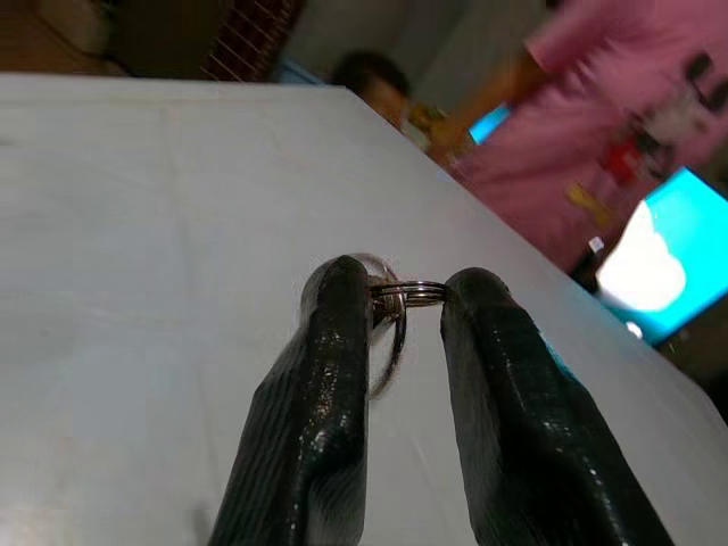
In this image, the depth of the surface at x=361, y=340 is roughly 2.8 inches.
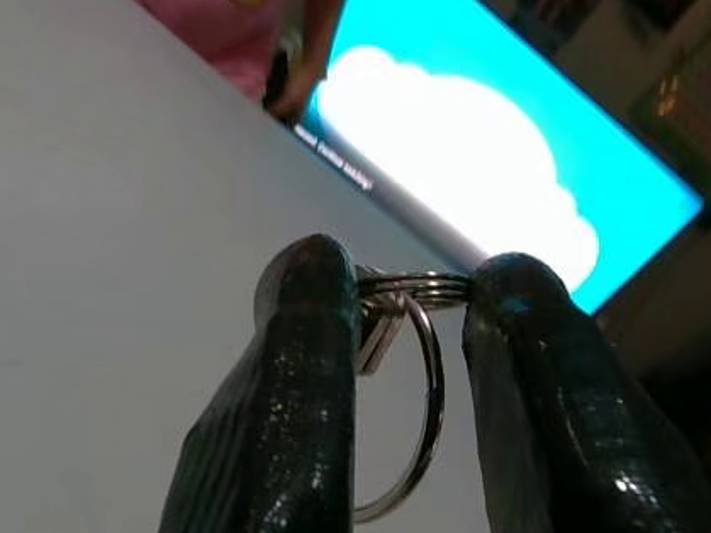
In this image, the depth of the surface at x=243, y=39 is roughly 40.3 inches.
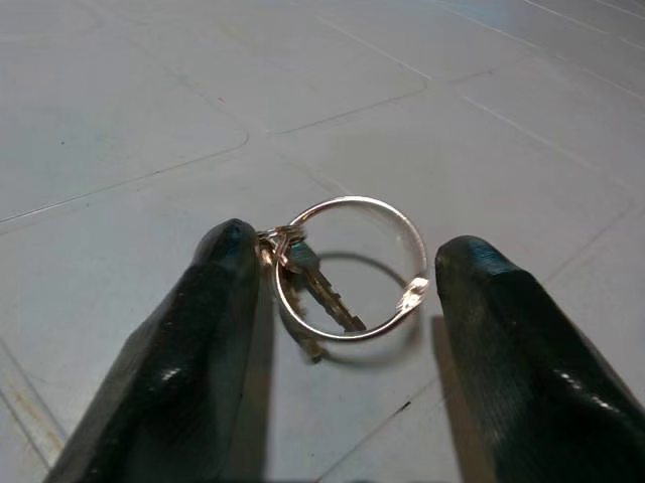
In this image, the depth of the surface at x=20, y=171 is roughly 5.2 inches.
